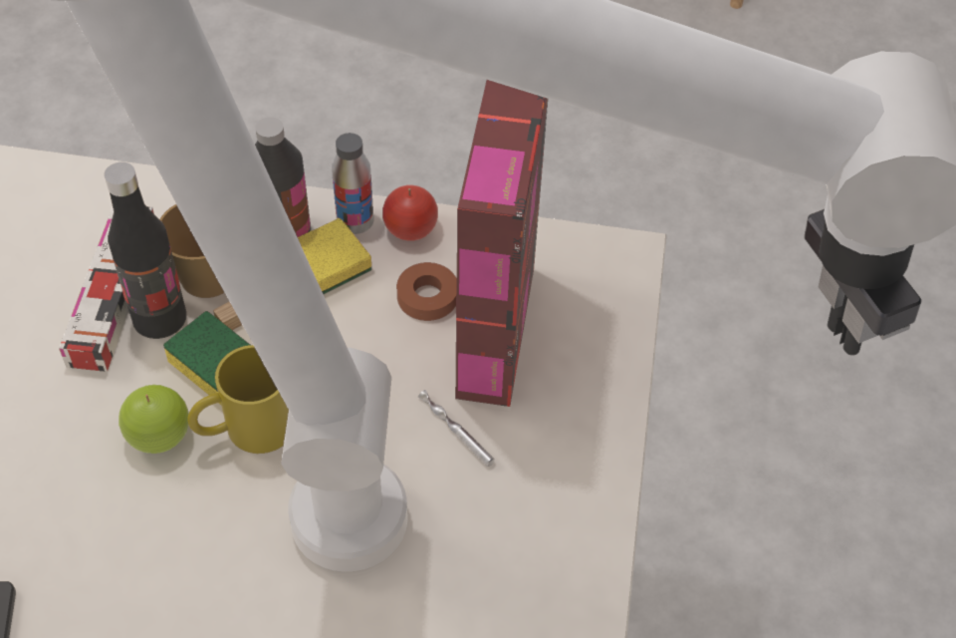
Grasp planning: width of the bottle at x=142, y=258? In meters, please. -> 0.06 m
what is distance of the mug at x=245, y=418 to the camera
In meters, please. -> 1.33 m
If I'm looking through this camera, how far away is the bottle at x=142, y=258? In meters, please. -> 1.37 m
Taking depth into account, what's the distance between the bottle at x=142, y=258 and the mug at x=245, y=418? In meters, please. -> 0.20 m
